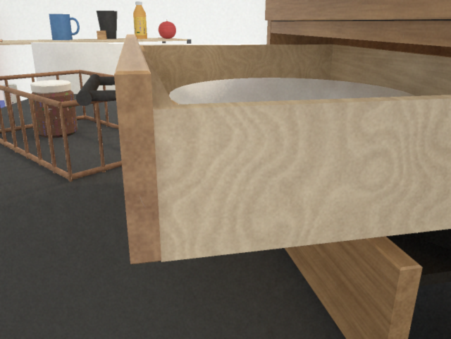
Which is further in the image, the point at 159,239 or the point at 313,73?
the point at 313,73

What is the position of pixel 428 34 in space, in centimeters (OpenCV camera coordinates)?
(13.7, -9.0, 27.0)

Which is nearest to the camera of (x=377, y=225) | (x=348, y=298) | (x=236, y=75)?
(x=377, y=225)

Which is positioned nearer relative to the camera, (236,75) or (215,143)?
(215,143)

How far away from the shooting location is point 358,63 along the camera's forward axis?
1.712ft

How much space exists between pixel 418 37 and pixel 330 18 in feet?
0.375

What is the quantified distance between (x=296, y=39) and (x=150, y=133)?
0.496 metres

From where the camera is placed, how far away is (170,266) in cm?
34.9

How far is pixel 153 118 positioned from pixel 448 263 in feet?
0.953

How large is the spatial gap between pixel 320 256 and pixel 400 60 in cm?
27.3

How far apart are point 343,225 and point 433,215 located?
0.045m

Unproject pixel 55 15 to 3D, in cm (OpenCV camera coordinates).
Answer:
(-66.8, -60.5, 157.8)

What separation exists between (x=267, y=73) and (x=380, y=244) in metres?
0.408

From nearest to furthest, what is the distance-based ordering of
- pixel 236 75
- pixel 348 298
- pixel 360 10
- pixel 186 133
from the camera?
pixel 186 133 < pixel 348 298 < pixel 360 10 < pixel 236 75

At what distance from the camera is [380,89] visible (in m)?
0.428

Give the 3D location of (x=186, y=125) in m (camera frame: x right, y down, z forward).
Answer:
(-0.014, -0.016, 0.145)

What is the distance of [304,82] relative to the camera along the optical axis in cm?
48.4

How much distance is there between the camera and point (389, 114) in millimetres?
162

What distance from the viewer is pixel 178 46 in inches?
21.17

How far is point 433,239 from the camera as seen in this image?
0.350 meters

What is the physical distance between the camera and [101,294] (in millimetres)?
312

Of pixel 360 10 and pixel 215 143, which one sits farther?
pixel 360 10

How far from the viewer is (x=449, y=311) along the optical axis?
209 mm
